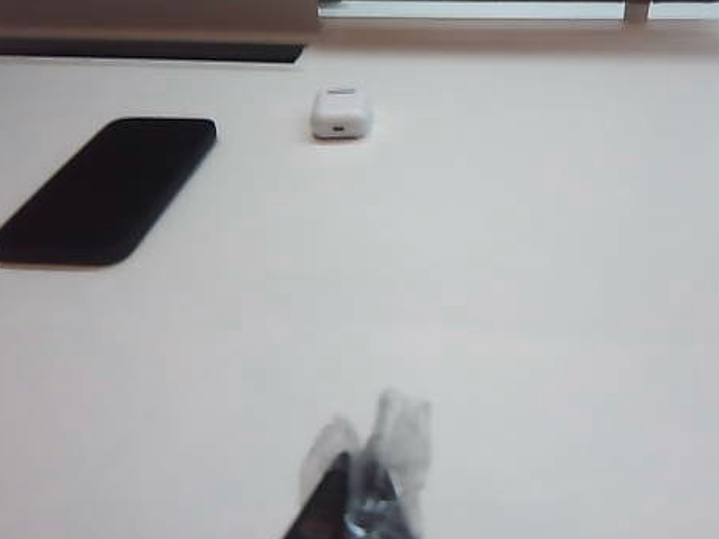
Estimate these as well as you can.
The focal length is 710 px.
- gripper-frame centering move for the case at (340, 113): Left: 6.0 centimeters, down: 13.8 centimeters
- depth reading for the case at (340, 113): 50.9 centimeters
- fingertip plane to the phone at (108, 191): 31.0 centimeters
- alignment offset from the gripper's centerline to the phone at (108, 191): Left: 19.3 centimeters, down: 15.0 centimeters
